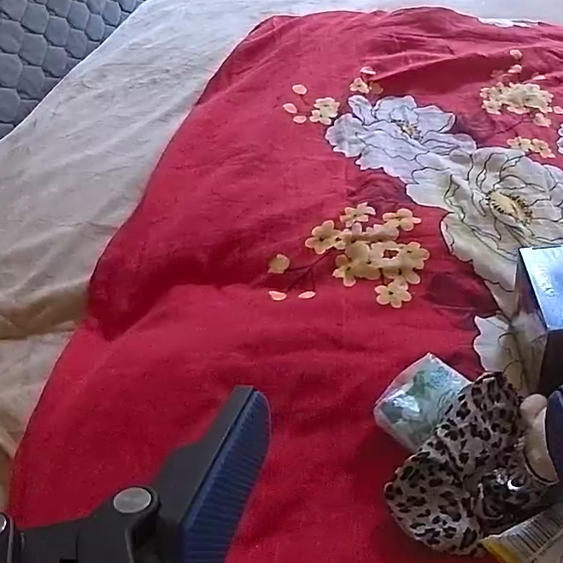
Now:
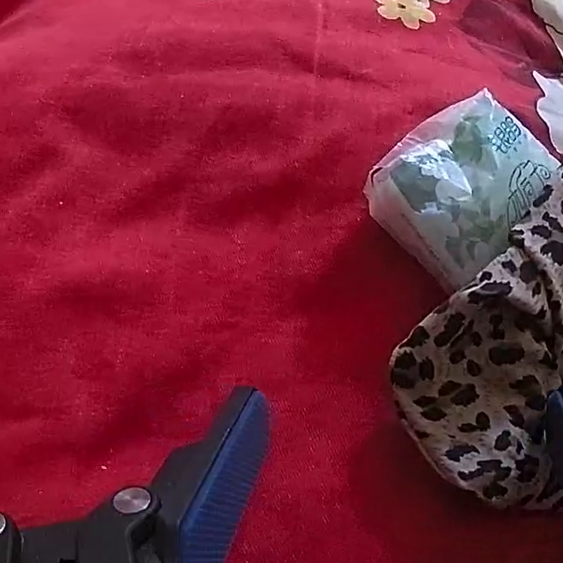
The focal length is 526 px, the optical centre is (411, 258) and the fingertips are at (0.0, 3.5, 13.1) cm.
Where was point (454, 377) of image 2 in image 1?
[413, 494]
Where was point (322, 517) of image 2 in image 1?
[359, 559]
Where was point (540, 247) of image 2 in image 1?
[444, 434]
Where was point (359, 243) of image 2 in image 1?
[374, 437]
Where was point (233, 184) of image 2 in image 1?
[310, 414]
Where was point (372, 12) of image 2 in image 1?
[373, 301]
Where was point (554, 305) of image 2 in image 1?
[453, 458]
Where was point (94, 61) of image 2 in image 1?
[225, 350]
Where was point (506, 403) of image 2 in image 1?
[439, 504]
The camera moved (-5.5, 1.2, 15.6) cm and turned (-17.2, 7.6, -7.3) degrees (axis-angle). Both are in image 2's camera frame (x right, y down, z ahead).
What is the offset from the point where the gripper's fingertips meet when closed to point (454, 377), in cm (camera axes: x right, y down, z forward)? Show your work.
Same point in image 1: (413, 494)
Lens distortion: large, but it mostly cancels out here
Without the rotation = (413, 494) rotated by (17.2, -7.6, 7.3) degrees = (327, 318)
Parallax in x = 327 − 454 = -127 px
Pixels from centre = 327 − 411 = -84 px
Depth = (focal length × move right − pixels from centre × move ahead) ÷ parallax = (526 × (-5.5) − (-84) × 15.6) ÷ (-127) = (-2893 − (-1310.4)) ÷ (-127) = -1582.6 ÷ (-127) = 12.5 cm
Right of the camera = (x − centre x) × depth ÷ focal length = (454 − 411) × 12.5 ÷ 526 = 1.0 cm
Down from the camera = (y − centre y) × depth ÷ focal length = (377 − 258) × 12.5 ÷ 526 = 2.8 cm
Offset = (right, down, depth) − fingertips = (1.0, 2.8, 12.5) − (0.0, 3.5, 13.1) = (1.0, -0.7, -0.6) cm
Would closing now pinch that exact spot? yes
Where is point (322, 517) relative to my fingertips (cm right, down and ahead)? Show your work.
Same point in image 1: (359, 559)
Lens distortion: too large to triangulate
Estimated depth ≈ 11.2 cm
Right of the camera ≈ -2.1 cm
Down from the camera ≈ 6.1 cm
Offset = (right, down, depth) − fingertips = (-2.1, 6.1, 11.2) − (0.0, 3.5, 13.1) = (-2.1, 2.6, -1.9) cm
Would closing now pinch that exact spot? no
